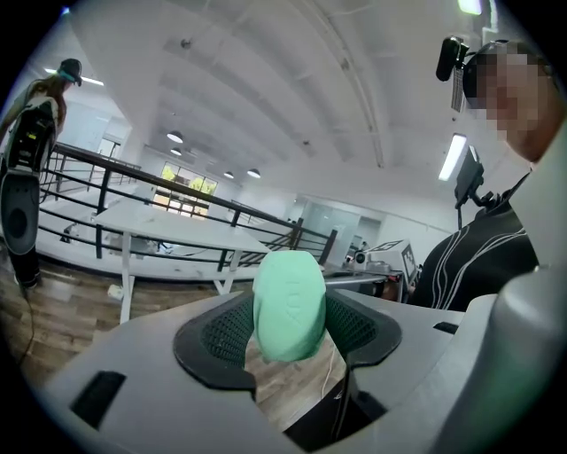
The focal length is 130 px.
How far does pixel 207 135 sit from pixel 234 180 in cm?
259.3

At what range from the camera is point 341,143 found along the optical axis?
3.071 m

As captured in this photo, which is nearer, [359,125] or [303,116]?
[359,125]

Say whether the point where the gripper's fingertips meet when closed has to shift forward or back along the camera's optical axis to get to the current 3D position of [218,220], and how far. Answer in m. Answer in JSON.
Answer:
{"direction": "forward", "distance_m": 1.271}

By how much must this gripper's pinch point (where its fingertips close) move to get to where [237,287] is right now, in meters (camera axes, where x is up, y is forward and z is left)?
(-0.758, 1.512, 0.644)

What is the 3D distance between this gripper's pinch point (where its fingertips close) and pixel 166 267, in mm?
1675

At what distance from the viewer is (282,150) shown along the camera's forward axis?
4.599 meters

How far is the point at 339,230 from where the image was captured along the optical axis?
513.0 cm

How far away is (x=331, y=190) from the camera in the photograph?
390.6 cm

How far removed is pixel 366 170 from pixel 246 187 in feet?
17.915

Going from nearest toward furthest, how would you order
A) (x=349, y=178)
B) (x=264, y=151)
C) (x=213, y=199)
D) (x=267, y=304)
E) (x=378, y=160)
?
(x=267, y=304), (x=213, y=199), (x=378, y=160), (x=349, y=178), (x=264, y=151)

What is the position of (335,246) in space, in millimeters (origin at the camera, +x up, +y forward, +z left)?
(-818, 5110, -1964)

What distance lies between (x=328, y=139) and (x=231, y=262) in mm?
3644

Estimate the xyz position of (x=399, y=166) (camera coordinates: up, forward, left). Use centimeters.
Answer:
(154.1, 264.3, -288.9)

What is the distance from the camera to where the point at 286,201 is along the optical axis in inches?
203.19

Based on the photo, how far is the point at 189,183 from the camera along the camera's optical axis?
5.677m

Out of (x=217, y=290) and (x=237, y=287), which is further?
(x=237, y=287)

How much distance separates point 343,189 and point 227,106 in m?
4.154

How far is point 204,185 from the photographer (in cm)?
599.6

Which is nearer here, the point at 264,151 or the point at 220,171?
the point at 264,151

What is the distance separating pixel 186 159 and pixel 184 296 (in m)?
6.659

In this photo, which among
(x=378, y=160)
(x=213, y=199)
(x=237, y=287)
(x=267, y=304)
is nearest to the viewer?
(x=267, y=304)

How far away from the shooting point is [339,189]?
147.42 inches

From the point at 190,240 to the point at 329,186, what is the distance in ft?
13.237

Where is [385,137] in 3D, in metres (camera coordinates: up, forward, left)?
(1.773, 2.010, -1.993)

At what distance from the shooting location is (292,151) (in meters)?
4.491

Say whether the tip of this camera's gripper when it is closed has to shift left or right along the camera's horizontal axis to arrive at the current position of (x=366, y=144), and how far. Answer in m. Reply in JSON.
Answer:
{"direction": "right", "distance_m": 1.934}
